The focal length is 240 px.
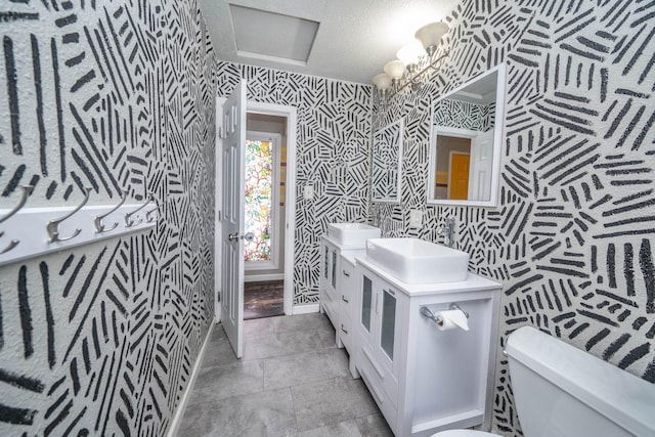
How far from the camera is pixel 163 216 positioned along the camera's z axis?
1.07 metres

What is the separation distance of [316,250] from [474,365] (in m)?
1.66

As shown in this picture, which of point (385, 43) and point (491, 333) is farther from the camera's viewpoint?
point (385, 43)

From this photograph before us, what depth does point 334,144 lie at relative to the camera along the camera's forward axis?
2.48 meters

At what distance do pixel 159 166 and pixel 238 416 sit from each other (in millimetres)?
1376

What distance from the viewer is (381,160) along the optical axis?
2.32 m

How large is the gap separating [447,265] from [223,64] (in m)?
2.50

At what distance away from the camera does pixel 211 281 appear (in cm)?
215

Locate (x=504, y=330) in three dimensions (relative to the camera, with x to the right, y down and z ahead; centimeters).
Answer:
(84, 53, 112)

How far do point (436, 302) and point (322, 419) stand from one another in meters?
0.92

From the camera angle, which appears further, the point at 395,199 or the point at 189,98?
the point at 395,199

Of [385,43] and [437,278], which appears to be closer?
[437,278]

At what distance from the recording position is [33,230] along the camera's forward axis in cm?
44

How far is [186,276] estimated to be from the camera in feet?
4.57

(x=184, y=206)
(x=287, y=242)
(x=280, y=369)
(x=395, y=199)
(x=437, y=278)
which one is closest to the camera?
(x=437, y=278)

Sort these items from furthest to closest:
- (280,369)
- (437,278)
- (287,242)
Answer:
1. (287,242)
2. (280,369)
3. (437,278)

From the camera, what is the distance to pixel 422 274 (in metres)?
1.12

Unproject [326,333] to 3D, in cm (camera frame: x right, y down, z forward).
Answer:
(0, 104, 214)

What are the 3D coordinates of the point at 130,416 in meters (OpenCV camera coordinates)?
(-0.68, 0.68, 0.82)

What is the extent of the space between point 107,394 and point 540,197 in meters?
1.70

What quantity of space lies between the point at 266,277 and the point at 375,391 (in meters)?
2.44

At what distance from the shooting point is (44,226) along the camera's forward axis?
0.47 metres

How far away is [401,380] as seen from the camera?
1.09m
